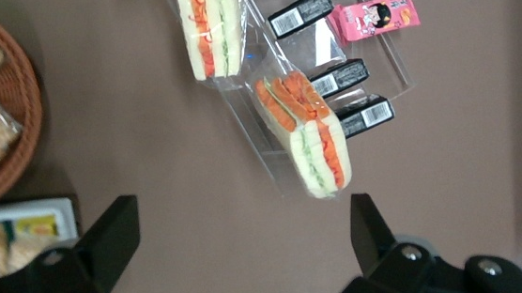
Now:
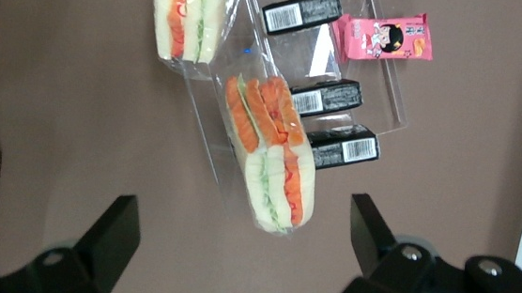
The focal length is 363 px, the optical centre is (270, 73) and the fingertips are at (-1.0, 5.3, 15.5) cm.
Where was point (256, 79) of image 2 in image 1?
[278, 77]
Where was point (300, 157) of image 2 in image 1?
[331, 126]
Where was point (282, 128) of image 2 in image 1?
[310, 108]
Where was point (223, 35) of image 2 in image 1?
[243, 48]
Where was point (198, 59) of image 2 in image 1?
[228, 73]
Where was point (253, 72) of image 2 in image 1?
[274, 72]
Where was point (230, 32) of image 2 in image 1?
[245, 44]
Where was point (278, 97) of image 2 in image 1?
[300, 86]
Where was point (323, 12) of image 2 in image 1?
[318, 9]
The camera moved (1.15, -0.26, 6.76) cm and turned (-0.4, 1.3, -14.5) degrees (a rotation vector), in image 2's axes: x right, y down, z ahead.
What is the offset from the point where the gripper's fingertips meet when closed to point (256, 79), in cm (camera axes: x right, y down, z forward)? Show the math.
In image 1: (278, 77)
Lens distortion: small
With the camera's turn undone = (278, 77) rotated by (0.4, -1.3, 14.5) degrees = (269, 75)
Shift in x = 269 - 256 = 13 px
Pixels from centre = 269 - 270 = -1 px
Depth = (focal length * move right - pixels from centre * move ahead) / shift = (363 * 1.15 - (-1) * 6.76) / 13 = (417.45 - (-6.76)) / 13 = 424.21 / 13 = 32.6 cm
Right of the camera = (x - centre x) * depth / focal length = (256 - 270) * 32.6 / 363 = -1.3 cm
Down from the camera = (y - centre y) * depth / focal length = (79 - 73) * 32.6 / 363 = 0.5 cm
Offset = (right, down, depth) - fingertips = (-1.3, 0.5, 32.6) - (-1.0, 5.3, 15.5) = (-0.3, -4.8, 17.1) cm
Between the fingers? no
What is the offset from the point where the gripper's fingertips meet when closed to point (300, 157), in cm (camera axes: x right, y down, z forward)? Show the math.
In image 1: (331, 126)
Lens distortion: small
With the camera's turn undone = (331, 126) rotated by (0.4, -1.3, 14.5) degrees = (308, 136)
Shift in y = 136 - 157 = -21 px
Pixels from centre = 136 - 73 = 63 px
Depth = (focal length * move down - pixels from centre * move ahead) / shift = (363 * (-0.26) - 63 * 6.76) / (-21) = (-94.38 - 425.88) / (-21) = -520.26 / (-21) = 24.8 cm
Right of the camera = (x - centre x) * depth / focal length = (300 - 270) * 24.8 / 363 = 2.0 cm
Down from the camera = (y - centre y) * depth / focal length = (157 - 73) * 24.8 / 363 = 5.7 cm
Offset = (right, down, depth) - fingertips = (2.0, 5.7, 24.8) - (-1.0, 5.3, 15.5) = (3.0, 0.4, 9.3) cm
Between the fingers? no
